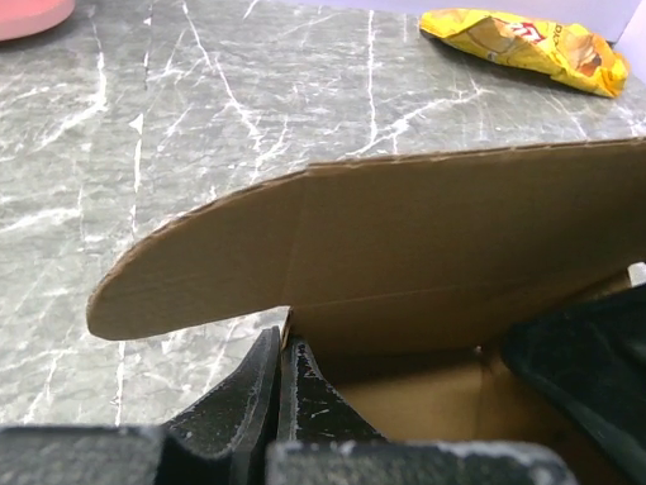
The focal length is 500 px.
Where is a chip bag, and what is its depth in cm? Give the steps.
Position in the image: (565, 52)
Edge pixels: (434, 10), (627, 72)
Size in pixels = √((627 - 434)² + (72 - 10)²) = 203 px
Actual size ≈ 23.1 cm
Distance from the camera = focal length · actual size / size in pixels = 500 · 23.1 / 203 = 56.9 cm
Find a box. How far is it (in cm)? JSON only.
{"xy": [404, 261], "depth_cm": 13.5}
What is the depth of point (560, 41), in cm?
56.1
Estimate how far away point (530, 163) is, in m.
0.115
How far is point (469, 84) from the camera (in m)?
0.538
